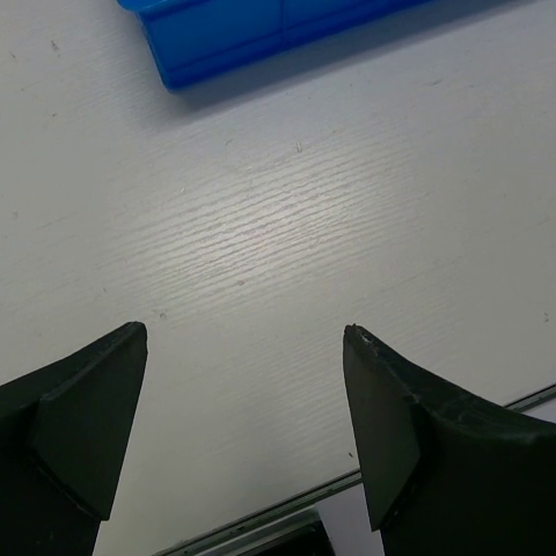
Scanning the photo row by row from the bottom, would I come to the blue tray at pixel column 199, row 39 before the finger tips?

no

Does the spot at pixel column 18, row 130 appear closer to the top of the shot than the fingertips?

yes

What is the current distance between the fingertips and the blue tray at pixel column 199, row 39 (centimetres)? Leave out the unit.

20.3

